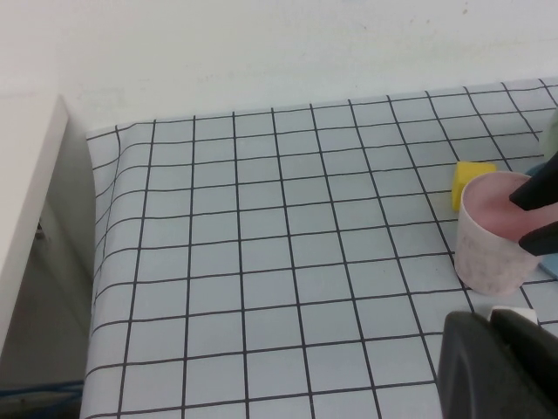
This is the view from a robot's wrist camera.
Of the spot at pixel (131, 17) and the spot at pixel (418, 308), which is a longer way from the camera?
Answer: The spot at pixel (131, 17)
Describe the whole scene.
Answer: A white surface with a grid of dark lines fills most of the view, with a plain pale wall behind it. A pale pink cup, a yellow object and a few partly visible items are gathered at the right side. Dark gripper parts reach in from the right and bottom right, and most of the grid is empty.
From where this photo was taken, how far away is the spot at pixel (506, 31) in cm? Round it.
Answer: Around 69 cm
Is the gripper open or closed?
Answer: The gripper is open, with a gap between its dark fingers.
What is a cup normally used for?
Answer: Holding drinks
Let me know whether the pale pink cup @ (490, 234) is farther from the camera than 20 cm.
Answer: Yes
